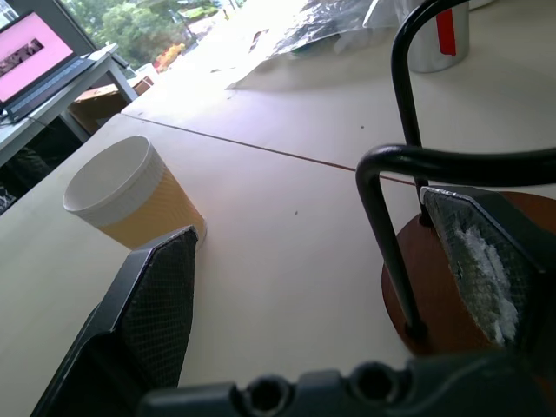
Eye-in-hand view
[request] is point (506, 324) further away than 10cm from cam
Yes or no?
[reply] No.
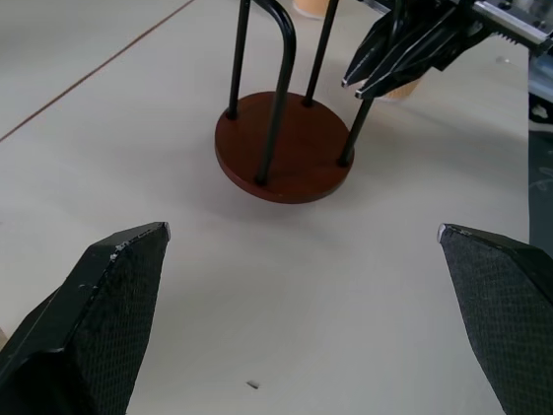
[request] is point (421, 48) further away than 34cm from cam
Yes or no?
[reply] No.
